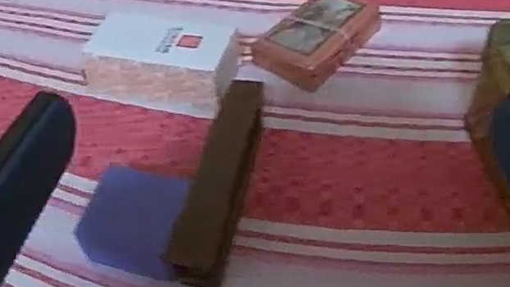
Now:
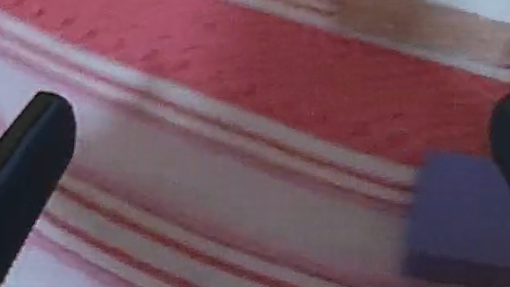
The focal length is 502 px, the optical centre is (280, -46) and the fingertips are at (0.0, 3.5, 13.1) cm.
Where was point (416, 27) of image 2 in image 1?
[139, 84]
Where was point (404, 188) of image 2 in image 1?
[88, 196]
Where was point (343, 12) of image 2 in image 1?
[89, 80]
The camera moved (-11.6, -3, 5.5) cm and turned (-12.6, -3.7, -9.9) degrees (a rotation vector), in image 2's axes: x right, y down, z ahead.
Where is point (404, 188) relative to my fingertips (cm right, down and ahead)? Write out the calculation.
In image 1: (88, 196)
Lens distortion: too large to triangulate
Depth by eye ≈ 15.2 cm
Right of the camera ≈ 4.2 cm
Down from the camera ≈ 7.9 cm
Offset = (right, down, depth) − fingertips = (4.2, 7.9, 15.2) − (0.0, 3.5, 13.1) = (4.2, 4.4, 2.1) cm
Is that point where the fingertips would close? no
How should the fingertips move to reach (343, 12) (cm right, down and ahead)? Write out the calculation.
In image 1: (89, 80)
Lens distortion: too large to triangulate
Depth by eye ≈ 20.5 cm
Right of the camera = (x − centre x) × depth ÷ focal length = (343 − 280) × 20.5 ÷ 502 = 2.6 cm
Down from the camera = (y − centre y) × depth ÷ focal length = (12 − (-46)) × 20.5 ÷ 502 = 2.4 cm
Offset = (right, down, depth) − fingertips = (2.6, 2.4, 20.5) − (0.0, 3.5, 13.1) = (2.6, -1.1, 7.4) cm
Is that point where the fingertips would close? no
